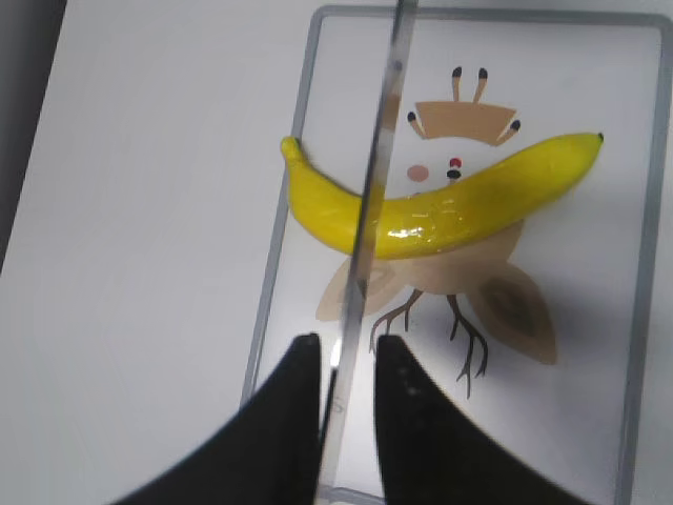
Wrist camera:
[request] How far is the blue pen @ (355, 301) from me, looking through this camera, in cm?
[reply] Can't see any blue pen.
[request] Can you see the cutting board? Return a boolean.
[reply] True
